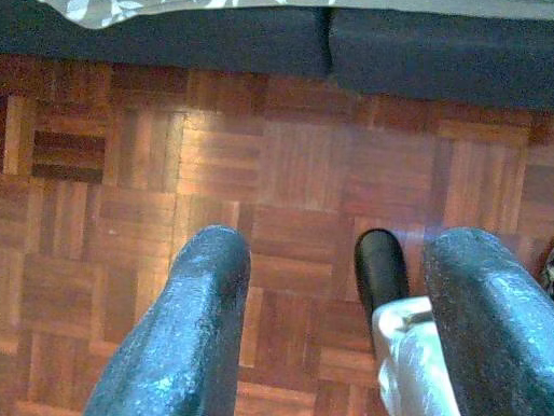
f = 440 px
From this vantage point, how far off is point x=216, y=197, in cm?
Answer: 70.5 centimetres
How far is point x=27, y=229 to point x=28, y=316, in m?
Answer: 0.149 metres
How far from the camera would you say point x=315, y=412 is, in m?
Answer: 0.680 metres
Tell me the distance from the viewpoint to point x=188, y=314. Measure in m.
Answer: 0.065 metres
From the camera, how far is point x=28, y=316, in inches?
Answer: 30.0 inches
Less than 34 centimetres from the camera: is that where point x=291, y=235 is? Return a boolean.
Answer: false
